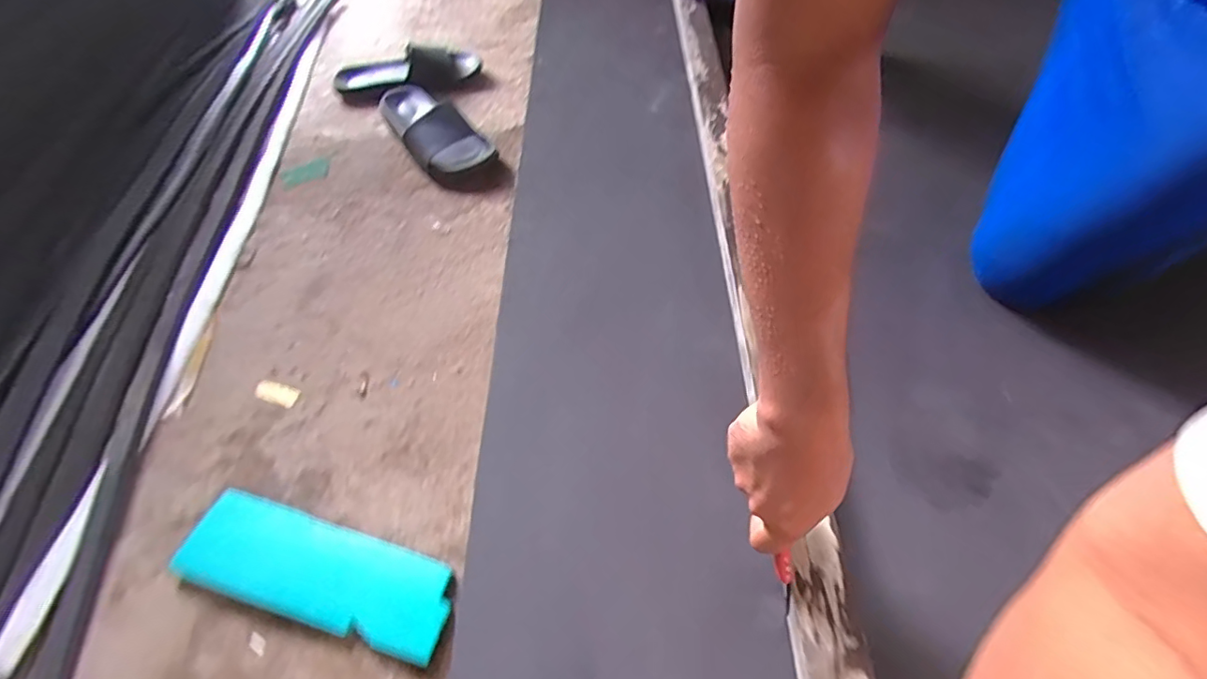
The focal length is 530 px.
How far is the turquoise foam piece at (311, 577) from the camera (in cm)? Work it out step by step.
Endpoints: (193, 528), (447, 622)
Actual span: about 27.0 cm
Apparent span = sqrt((447 - 193)^2 + (622 - 528)^2) = 271 px
Depth = focal length * actual span / apparent span = 530 * 27.0 / 271 = 52.8 cm
